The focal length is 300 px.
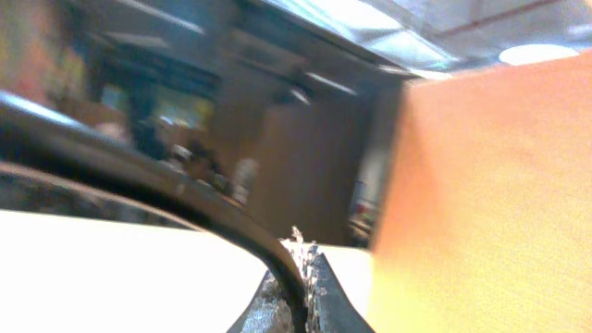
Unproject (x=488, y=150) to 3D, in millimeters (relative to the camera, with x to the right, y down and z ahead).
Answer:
(297, -22, 452)

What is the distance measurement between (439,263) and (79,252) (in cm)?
54.7

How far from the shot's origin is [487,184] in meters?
0.449

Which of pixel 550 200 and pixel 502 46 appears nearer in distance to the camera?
pixel 550 200

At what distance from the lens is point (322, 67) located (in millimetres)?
3005

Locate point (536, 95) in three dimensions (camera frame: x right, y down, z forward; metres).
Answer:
(0.337, -0.096, 0.410)

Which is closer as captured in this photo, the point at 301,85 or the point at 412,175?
the point at 412,175

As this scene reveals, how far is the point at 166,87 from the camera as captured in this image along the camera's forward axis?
97.70 inches

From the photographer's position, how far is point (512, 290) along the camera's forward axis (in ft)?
1.322

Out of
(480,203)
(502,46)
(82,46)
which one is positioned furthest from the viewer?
(502,46)

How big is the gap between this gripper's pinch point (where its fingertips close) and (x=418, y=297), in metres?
0.505

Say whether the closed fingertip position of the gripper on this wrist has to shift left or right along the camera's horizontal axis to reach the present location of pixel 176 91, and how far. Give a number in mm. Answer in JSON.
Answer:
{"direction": "left", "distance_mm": 981}

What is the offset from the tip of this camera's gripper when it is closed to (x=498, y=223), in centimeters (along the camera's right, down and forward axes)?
(29.8, 5.0, 33.8)

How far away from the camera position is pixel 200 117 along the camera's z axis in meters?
2.568

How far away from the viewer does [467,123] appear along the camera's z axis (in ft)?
1.571

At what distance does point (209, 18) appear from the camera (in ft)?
8.516

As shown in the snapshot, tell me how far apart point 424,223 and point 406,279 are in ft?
0.351

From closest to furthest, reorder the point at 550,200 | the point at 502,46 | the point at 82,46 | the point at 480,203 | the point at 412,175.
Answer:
the point at 550,200
the point at 480,203
the point at 412,175
the point at 82,46
the point at 502,46

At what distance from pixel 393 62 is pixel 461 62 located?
692mm

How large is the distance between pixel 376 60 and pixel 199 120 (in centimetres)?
189.6

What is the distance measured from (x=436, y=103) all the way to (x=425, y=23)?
2.684m

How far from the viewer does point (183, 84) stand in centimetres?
253.4

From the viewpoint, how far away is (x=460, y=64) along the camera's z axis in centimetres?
308.3

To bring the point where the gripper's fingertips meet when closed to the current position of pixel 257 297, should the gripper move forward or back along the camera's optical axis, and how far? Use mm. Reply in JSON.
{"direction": "back", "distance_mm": 26}

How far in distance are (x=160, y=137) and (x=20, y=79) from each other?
93.4 cm

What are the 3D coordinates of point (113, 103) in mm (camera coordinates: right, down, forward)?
(-1406, -483, 2328)

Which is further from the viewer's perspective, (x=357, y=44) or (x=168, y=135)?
(x=357, y=44)
